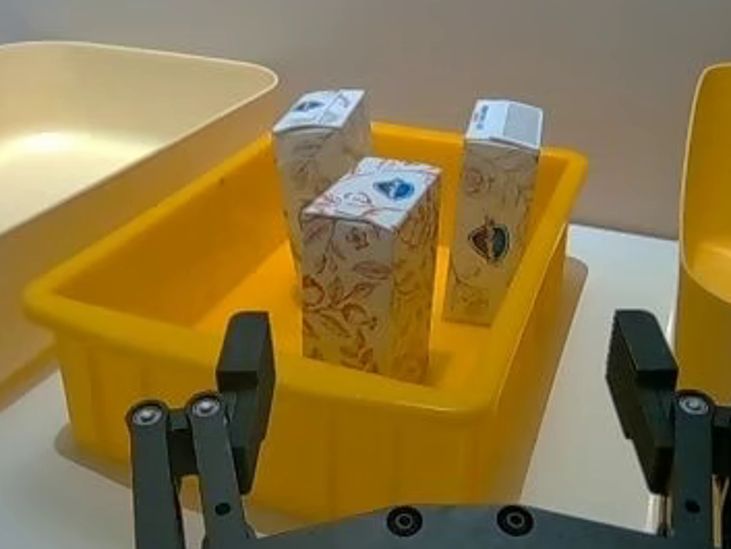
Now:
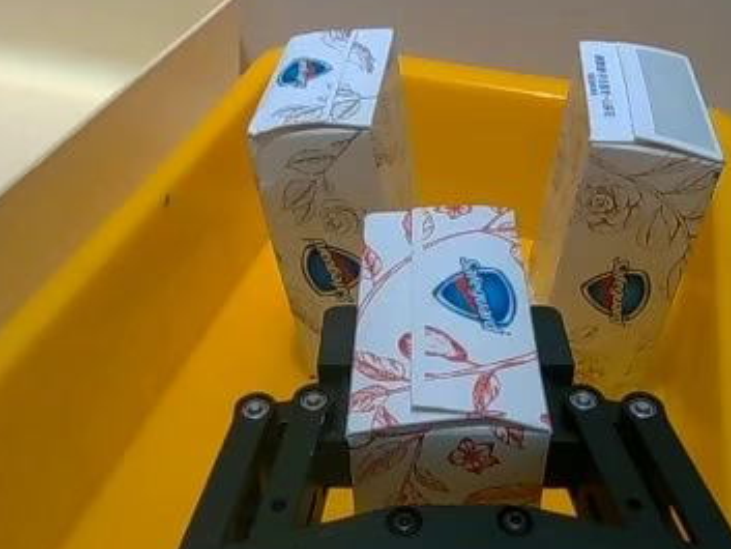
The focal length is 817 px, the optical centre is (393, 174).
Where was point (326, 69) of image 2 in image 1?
[320, 105]
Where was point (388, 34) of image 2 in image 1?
[360, 93]
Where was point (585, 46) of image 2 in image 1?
[479, 102]
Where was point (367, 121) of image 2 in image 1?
[339, 125]
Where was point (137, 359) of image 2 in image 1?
[195, 278]
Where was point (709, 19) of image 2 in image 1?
[588, 107]
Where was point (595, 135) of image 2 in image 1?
[467, 136]
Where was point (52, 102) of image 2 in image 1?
hidden
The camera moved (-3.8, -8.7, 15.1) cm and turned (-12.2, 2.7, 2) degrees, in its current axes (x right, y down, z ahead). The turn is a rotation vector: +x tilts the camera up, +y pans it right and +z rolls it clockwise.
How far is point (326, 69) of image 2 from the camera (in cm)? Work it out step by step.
In image 1: (320, 105)
Lens distortion: small
Without the rotation = (320, 105) rotated by (12.2, -2.7, -2) degrees = (271, -74)
Parallax in y = -74 - 69 = -143 px
Pixels from centre = -74 - 174 = -248 px
Depth = (focal length · move down - pixels from centre · move ahead) / parallax = (817 · (-8.7) - (-248) · 15.1) / (-143) = (-7107.9 - (-3744.8)) / (-143) = -3363.1 / (-143) = 23.5 cm
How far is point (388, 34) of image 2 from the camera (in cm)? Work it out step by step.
In image 1: (360, 93)
Lens distortion: small
Without the rotation = (360, 93) rotated by (12.2, -2.7, -2) degrees = (313, -88)
Parallax in y = -88 - 34 = -122 px
Pixels from centre = -88 - 174 = -262 px
Depth = (focal length · move down - pixels from centre · move ahead) / parallax = (817 · (-8.7) - (-262) · 15.1) / (-122) = (-7107.9 - (-3956.2)) / (-122) = -3151.7 / (-122) = 25.8 cm
